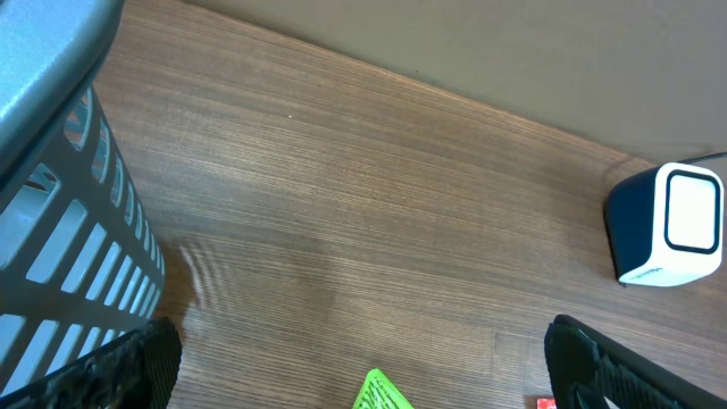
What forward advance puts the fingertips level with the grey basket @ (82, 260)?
5.3 cm.
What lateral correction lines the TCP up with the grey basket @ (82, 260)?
Left by 11.5 cm.
